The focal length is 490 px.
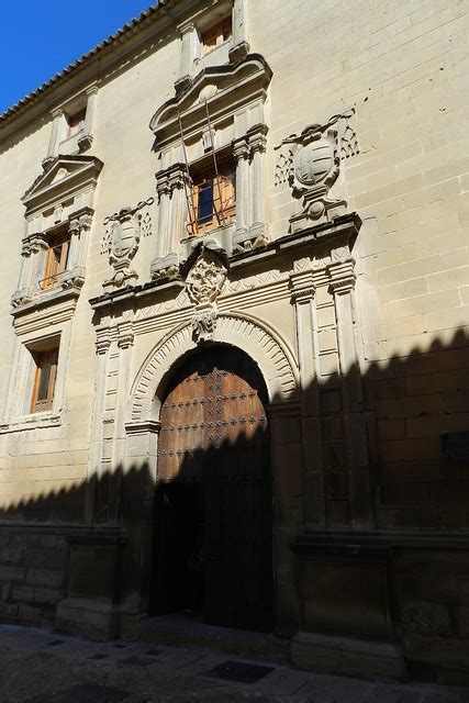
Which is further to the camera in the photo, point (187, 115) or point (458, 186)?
point (187, 115)

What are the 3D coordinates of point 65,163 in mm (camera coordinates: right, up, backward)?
(-3557, 3961, -10391)

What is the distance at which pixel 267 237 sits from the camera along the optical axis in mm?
6836

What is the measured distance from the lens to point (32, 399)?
9.31 m

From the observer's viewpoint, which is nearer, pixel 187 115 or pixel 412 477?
pixel 412 477

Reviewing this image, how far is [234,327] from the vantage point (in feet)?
21.9

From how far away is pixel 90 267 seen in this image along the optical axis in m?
9.14

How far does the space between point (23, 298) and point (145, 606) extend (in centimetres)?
637

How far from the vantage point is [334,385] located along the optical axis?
5574mm

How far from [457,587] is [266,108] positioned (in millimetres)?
6913

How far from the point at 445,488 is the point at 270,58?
6.96m

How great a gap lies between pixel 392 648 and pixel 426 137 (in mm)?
5491

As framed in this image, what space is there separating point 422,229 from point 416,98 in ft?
6.04

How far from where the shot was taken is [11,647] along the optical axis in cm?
619

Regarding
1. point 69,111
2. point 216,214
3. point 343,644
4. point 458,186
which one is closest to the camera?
point 343,644

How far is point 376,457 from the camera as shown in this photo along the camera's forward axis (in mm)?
5133

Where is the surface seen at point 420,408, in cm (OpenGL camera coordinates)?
(190, -58, -506)

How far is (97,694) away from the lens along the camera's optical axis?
4.41 m

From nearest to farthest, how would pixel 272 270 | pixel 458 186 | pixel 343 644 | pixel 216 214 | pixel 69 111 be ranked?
1. pixel 343 644
2. pixel 458 186
3. pixel 272 270
4. pixel 216 214
5. pixel 69 111

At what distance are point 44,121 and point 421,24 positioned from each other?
898 cm

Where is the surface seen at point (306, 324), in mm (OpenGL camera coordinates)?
(877, 325, -5977)

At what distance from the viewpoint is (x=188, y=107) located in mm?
8570

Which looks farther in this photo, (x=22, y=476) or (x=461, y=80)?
(x=22, y=476)
